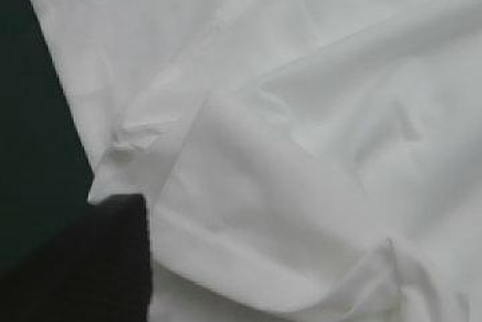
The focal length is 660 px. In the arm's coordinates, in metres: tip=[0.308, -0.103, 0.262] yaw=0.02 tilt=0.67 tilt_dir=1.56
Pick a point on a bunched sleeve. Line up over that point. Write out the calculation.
Bunched sleeve: at (370, 291)
Going straight down, the gripper lands at: (336, 261)
Gap right in the picture ~ 0.015 m
Gap up in the picture ~ -0.013 m
Picture right, in the arm's axes = (cos(yaw), sin(yaw)) = (cos(0.02), sin(0.02)) = (1.000, 0.020)
Picture up, in the arm's axes = (-sin(yaw), cos(yaw)) = (-0.020, 1.000)
Move = gap right * picture right + gap up * picture up = 0.015 * (1.000, 0.020) + (-0.013) * (-0.020, 1.000) = (0.015, -0.013) m
Target = tip + move = (0.308, -0.103) + (0.015, -0.013) = (0.323, -0.116) m
Length of the move = sqrt(0.015**2 + (-0.013)**2) = 0.01985 m
Already lined up (within 0.02 m)? 0.01985 < 0.02, so yes
